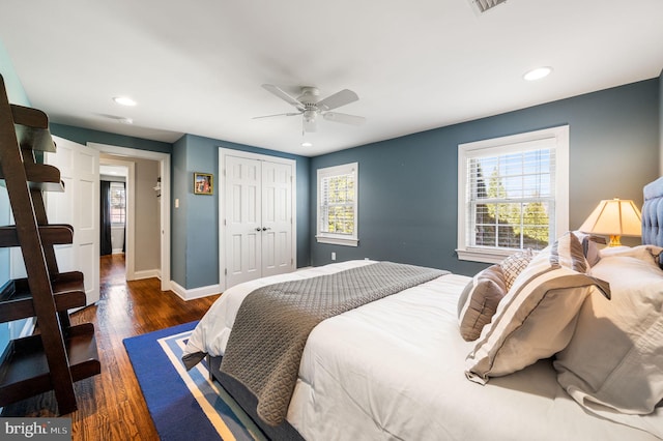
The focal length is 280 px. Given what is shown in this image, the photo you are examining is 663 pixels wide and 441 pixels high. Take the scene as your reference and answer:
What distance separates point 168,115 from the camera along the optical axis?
10.4 ft

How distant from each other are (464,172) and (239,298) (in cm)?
293

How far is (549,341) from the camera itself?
87 centimetres

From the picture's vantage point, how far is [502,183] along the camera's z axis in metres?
3.21

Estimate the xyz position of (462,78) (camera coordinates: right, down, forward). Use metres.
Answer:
(1.07, -1.17, 2.32)

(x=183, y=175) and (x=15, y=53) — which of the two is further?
(x=183, y=175)

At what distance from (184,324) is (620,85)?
471 cm

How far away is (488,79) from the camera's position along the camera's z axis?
7.65 ft

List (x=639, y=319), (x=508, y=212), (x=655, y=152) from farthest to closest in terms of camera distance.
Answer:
(x=508, y=212) > (x=655, y=152) > (x=639, y=319)

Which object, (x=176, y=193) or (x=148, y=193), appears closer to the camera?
(x=176, y=193)

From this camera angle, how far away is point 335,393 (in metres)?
1.10

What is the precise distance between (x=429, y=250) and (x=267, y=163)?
293 cm

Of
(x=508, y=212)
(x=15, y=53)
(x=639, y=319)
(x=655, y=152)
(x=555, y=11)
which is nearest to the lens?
(x=639, y=319)

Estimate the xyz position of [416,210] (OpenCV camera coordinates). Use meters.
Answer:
(1.17, -0.14, 3.89)

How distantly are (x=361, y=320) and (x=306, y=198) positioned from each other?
4.26m

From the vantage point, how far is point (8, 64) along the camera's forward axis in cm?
200

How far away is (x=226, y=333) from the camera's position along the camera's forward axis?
1.77 metres

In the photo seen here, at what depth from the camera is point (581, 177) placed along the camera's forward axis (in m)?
2.65

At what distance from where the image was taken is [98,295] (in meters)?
3.74

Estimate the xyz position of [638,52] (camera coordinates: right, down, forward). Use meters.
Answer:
(2.11, -1.16, 1.95)

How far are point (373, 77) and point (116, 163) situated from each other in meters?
5.15

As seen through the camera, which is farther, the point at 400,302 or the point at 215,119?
the point at 215,119

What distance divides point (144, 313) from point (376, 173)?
11.9 feet
